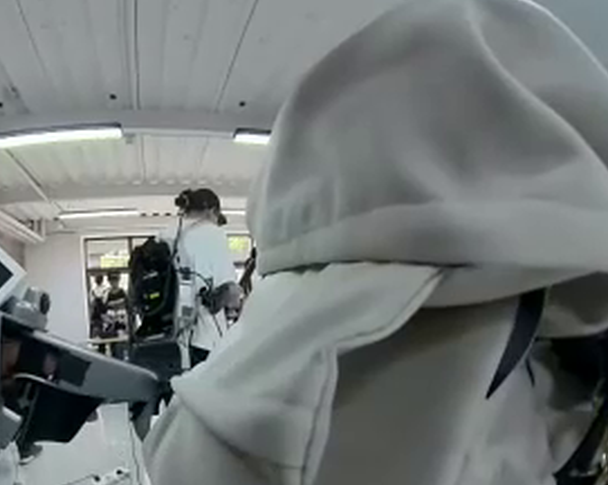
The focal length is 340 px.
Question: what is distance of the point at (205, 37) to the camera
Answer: 240.1 centimetres.

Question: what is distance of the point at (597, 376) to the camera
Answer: 11.9 centimetres.

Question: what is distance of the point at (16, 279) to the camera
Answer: 17.9 centimetres.

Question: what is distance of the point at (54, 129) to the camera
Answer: 256.0 centimetres.

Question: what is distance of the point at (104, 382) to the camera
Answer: 20.7 centimetres.

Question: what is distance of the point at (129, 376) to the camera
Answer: 22.0 centimetres.

